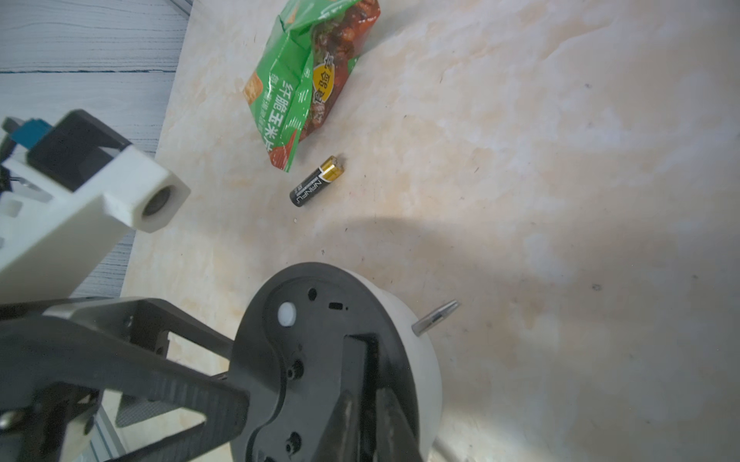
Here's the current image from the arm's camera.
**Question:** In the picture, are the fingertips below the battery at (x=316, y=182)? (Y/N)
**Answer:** Y.

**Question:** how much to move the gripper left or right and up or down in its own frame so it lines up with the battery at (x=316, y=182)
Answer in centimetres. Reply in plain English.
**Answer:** To center the battery at (x=316, y=182) on the tool axis, the gripper moves 4.0 centimetres left and 4.0 centimetres up.

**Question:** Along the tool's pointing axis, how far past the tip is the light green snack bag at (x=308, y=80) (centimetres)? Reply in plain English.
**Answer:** Moving straight along its axis, the tool tip reaches the level of the light green snack bag at (x=308, y=80) after 13.7 centimetres.

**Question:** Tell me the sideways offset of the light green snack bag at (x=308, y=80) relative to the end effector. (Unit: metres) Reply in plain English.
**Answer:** Measured sideways from the fingers, the position of the light green snack bag at (x=308, y=80) is 0.041 metres left.

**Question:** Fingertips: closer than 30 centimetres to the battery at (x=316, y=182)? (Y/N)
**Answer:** Y.

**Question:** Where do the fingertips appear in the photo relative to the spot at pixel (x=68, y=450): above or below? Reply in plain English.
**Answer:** In the photo, the fingertips are above the spot at pixel (x=68, y=450).

